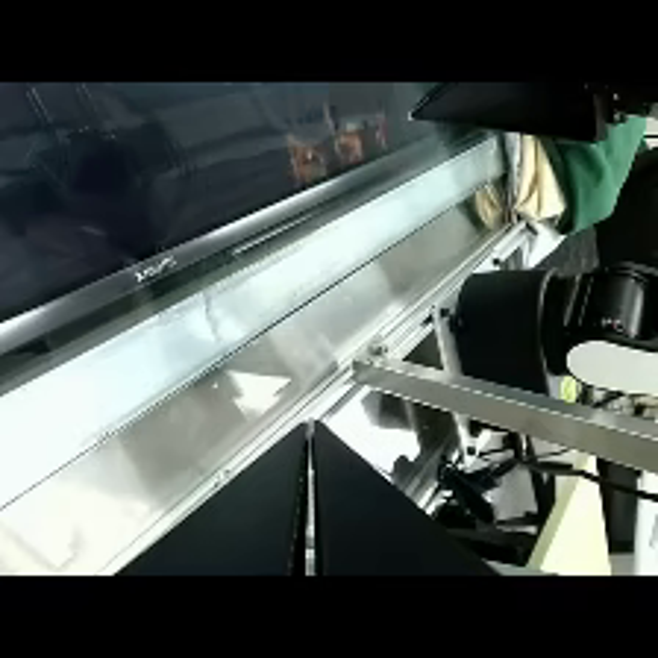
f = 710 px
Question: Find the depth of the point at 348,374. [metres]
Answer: Looks like 0.473 m.

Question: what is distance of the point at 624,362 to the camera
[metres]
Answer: Roughly 0.527 m from the viewpoint.

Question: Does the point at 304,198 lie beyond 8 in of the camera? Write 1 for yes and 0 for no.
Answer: 1

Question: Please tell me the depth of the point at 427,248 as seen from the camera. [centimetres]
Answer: About 59.0 cm.

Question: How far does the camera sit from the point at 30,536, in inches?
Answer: 11.6 in from the camera.

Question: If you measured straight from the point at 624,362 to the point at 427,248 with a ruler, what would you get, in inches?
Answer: That's roughly 7.0 in.

